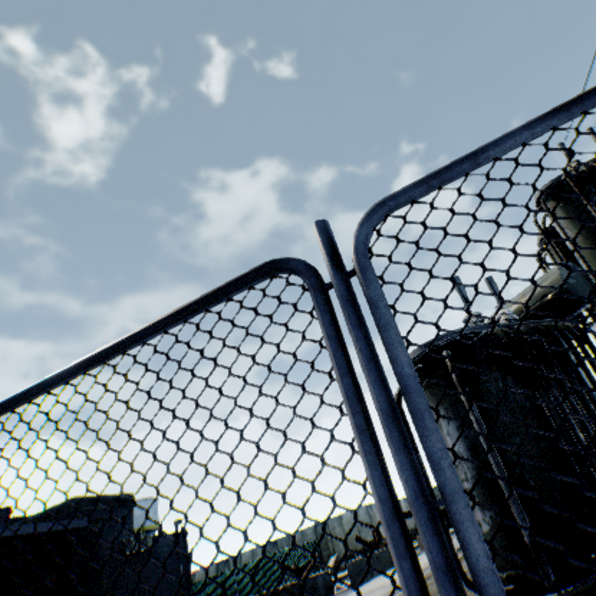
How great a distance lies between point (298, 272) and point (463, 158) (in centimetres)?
74

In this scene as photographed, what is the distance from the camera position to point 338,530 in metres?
38.5

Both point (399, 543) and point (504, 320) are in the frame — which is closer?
point (399, 543)

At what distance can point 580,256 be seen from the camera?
9.19 metres

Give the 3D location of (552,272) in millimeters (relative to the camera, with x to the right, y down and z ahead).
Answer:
(4114, -437, 7021)

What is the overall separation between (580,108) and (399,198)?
0.68m

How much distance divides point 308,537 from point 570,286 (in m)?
38.1

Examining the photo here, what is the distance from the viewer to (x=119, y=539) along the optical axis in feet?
85.5

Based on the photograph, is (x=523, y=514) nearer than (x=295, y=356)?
No

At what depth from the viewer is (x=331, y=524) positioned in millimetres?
38882

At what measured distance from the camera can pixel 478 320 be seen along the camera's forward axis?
6489mm

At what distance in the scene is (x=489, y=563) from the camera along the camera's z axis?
1.19m

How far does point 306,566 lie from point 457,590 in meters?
24.0

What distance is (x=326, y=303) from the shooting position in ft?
5.43

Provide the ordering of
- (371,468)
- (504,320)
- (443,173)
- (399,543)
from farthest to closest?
1. (504,320)
2. (443,173)
3. (371,468)
4. (399,543)

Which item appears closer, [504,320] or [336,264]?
[336,264]

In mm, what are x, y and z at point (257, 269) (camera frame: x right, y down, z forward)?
(-149, -124, 1846)

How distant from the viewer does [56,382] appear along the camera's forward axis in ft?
7.17

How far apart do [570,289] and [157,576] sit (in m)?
27.8

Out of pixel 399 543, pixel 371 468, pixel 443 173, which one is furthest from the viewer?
pixel 443 173

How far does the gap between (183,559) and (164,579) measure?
70.9 inches

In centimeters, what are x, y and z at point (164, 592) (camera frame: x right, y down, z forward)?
(-697, 1567, 2709)

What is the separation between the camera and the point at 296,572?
875 inches
